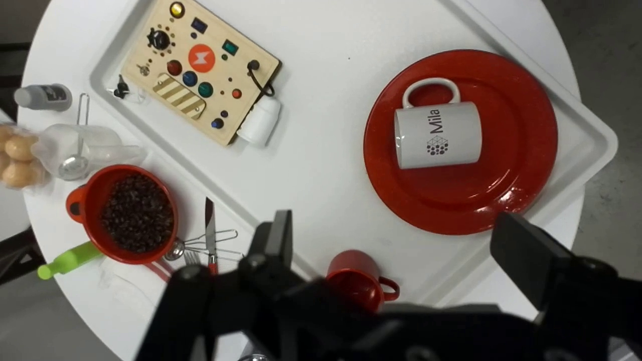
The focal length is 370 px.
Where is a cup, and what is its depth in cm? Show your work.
Pixel: (438, 129)
Opposite edges: (394, 125), (479, 117)
Span in the image = √((479 − 394)² + (125 − 117)²) = 85 px
True span ≈ 10.2 cm
Distance = focal length × true span / span in the image = 370 × 10.2 / 85 = 44.4 cm
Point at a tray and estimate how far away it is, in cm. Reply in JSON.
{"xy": [344, 44], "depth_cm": 53.0}
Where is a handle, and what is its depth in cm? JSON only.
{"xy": [444, 81], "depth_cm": 49.8}
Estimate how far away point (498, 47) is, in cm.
49.4
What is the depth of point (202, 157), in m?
0.587
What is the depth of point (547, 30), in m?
0.492
